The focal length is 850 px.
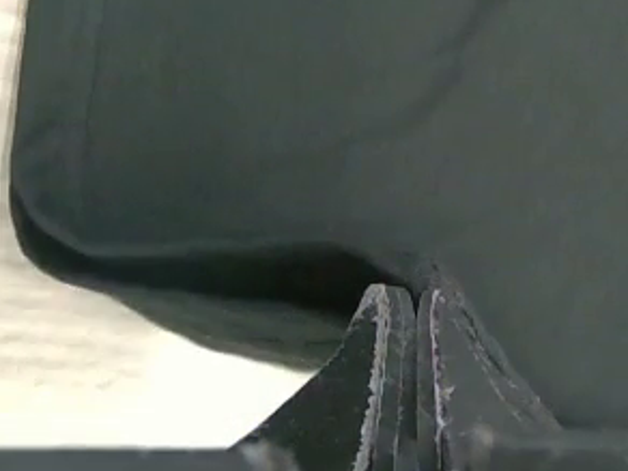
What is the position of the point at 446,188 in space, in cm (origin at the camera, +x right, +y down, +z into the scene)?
(4.7, -1.7, 29.7)

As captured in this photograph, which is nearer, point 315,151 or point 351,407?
point 351,407

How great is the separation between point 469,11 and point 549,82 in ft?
0.145

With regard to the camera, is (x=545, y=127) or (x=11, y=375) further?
(x=545, y=127)

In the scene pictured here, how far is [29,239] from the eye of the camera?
239 millimetres

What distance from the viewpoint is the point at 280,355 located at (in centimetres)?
27.0

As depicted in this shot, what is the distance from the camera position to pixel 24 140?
238 millimetres

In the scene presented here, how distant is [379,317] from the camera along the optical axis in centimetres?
12.7

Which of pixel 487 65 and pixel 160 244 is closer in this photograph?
pixel 160 244

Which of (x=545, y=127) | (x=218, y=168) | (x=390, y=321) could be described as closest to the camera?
(x=390, y=321)

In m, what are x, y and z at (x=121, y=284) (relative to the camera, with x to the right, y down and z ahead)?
(-0.053, 0.014, 0.246)

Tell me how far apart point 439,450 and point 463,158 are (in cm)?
23.0

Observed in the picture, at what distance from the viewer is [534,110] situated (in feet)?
1.027

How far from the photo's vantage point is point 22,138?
0.780 feet

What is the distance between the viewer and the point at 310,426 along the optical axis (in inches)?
3.45

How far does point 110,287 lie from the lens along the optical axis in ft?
0.804

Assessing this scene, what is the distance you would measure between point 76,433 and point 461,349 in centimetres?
16.3

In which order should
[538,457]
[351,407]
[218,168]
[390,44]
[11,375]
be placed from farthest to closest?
[390,44] > [218,168] > [11,375] > [351,407] > [538,457]

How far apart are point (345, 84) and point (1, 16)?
0.103m

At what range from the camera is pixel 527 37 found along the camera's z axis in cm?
31.2

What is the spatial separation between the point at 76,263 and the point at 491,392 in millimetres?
170

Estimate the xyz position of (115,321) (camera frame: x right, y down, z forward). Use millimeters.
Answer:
(-55, 24, 249)

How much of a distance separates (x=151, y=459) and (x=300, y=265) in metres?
0.228
